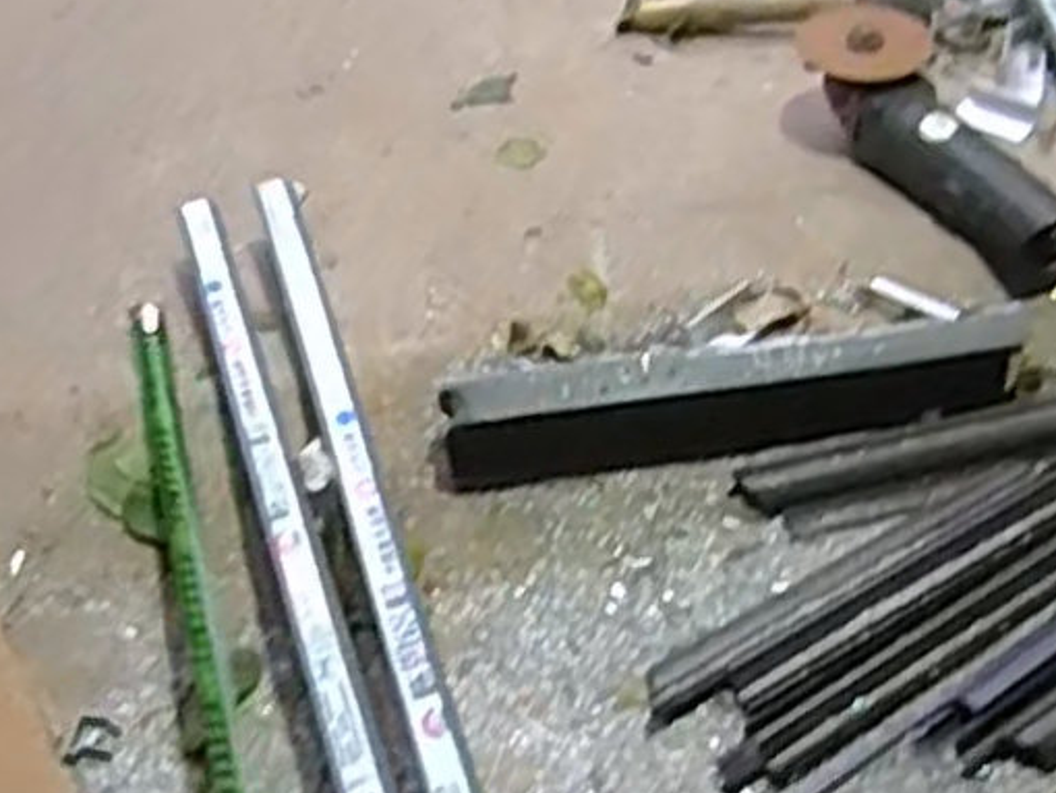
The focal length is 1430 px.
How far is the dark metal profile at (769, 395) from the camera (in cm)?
92.9
